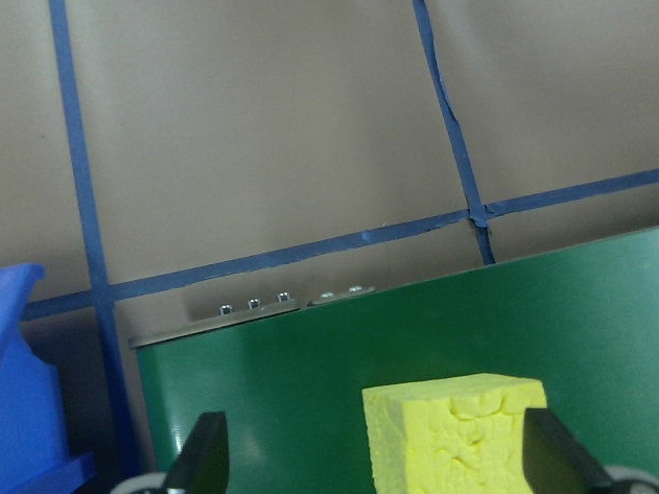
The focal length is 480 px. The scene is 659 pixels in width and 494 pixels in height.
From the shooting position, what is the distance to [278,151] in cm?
31.8

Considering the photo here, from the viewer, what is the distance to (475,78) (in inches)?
13.37

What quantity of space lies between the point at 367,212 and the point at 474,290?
0.330 feet

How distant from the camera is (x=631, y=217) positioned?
330mm

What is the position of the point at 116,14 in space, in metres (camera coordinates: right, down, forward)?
(-0.144, -0.157, 0.327)

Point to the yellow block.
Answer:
(456,436)

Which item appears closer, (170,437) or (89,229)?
(170,437)

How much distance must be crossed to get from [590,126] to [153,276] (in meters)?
0.314

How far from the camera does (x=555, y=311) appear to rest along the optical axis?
0.786ft

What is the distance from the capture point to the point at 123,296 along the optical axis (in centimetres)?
29.3

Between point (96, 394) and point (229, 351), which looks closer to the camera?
point (229, 351)

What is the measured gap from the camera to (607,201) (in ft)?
1.085

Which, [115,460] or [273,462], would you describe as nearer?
[273,462]

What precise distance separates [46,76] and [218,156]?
12.3cm

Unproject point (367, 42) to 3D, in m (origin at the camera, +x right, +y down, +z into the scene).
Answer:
(0.026, -0.143, 0.338)

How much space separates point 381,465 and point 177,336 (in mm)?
107

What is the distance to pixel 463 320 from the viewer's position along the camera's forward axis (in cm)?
23.6

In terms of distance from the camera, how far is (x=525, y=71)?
34.4 centimetres
